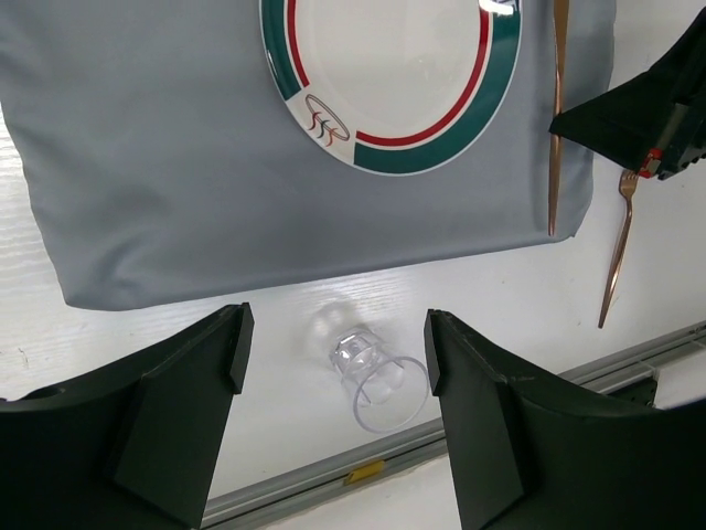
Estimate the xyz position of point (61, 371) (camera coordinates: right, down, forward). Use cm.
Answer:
(-19.5, 6.8, 28.6)

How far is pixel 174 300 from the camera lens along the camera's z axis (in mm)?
298

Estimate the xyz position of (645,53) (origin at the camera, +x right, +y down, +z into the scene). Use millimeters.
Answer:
(286, -210, 418)

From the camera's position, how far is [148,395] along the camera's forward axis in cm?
8.3

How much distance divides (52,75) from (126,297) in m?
0.132

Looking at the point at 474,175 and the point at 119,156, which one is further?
the point at 474,175

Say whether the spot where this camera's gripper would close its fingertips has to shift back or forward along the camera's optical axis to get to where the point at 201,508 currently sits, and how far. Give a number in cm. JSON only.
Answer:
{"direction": "back", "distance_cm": 3.7}

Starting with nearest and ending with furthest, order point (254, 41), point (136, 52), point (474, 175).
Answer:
point (136, 52), point (254, 41), point (474, 175)

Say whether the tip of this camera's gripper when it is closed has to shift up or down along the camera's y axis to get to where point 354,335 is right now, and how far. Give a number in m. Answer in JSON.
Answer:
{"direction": "down", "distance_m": 0.039}

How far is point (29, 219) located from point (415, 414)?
355 millimetres

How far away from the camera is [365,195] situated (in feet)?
1.097

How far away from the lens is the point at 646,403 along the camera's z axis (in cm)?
58.5

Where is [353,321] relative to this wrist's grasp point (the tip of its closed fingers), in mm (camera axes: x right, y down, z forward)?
(6, 28, 221)

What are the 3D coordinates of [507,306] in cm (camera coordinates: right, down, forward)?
(15.8, 3.8, 44.2)

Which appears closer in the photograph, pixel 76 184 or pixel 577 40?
pixel 76 184

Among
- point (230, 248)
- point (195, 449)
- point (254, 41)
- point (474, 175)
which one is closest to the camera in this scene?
point (195, 449)

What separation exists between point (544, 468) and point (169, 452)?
7.4 centimetres

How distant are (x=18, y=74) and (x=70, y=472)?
25.1 cm

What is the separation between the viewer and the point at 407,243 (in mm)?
361

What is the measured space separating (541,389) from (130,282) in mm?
266

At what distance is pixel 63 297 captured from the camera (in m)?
0.252

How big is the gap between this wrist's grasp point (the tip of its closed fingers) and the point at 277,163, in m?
0.182

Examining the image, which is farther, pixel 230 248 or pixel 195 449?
pixel 230 248

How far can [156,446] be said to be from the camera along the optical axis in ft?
0.282

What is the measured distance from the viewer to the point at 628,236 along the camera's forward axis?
49.0 cm

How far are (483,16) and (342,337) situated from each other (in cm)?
27.6

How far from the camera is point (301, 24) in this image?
0.278 meters
